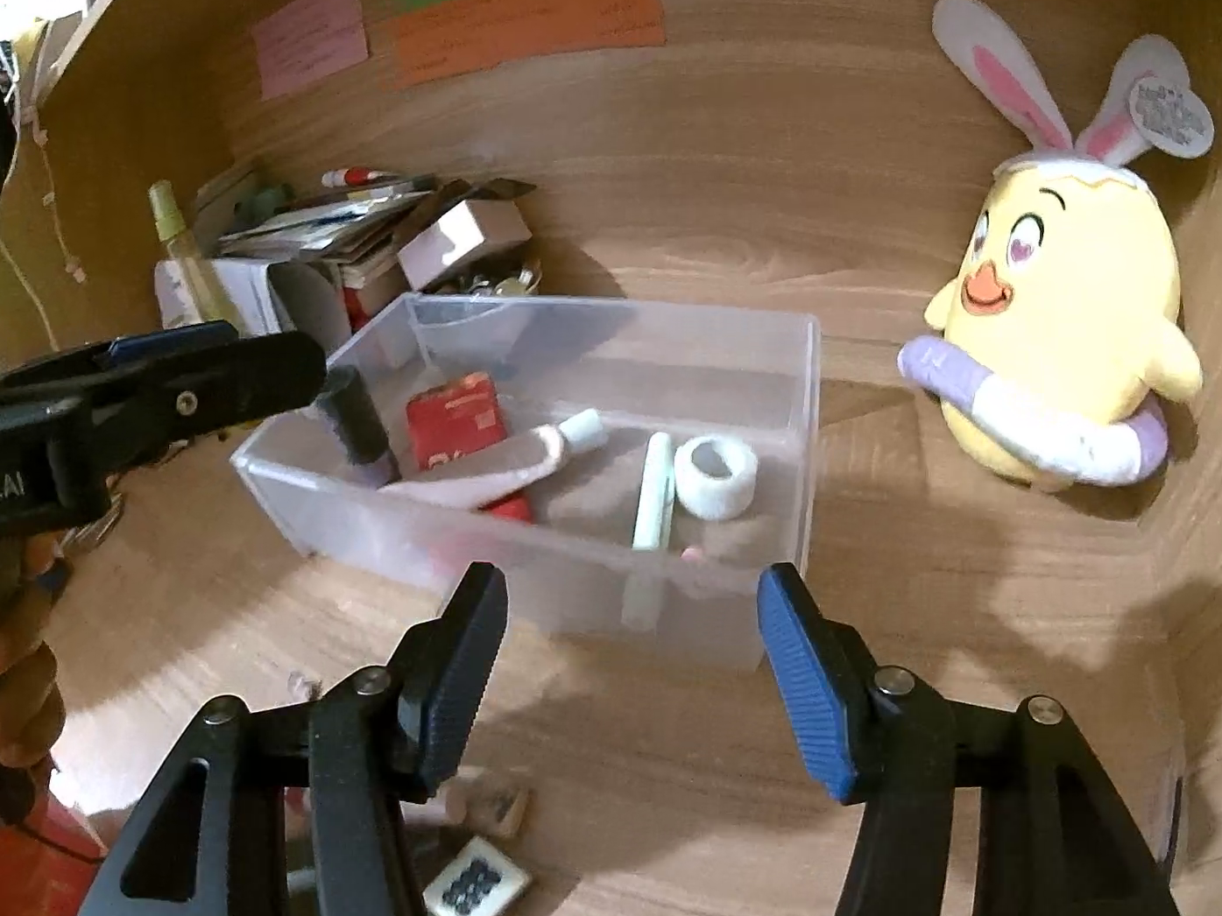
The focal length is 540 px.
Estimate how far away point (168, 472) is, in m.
0.34
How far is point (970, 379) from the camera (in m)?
0.20
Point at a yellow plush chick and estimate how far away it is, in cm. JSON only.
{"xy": [1063, 293], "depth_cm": 17.3}
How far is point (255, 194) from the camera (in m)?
0.41
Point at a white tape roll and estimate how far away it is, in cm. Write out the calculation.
Pixel: (717, 467)
Opposite edges: (716, 434), (716, 521)
Size in the image = 521 − 434 = 87 px
True size ≈ 4.3 cm
Distance = focal length × true size / size in the image = 540 × 4.3 / 87 = 26.7 cm
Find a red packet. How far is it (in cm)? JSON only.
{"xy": [455, 419], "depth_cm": 30.2}
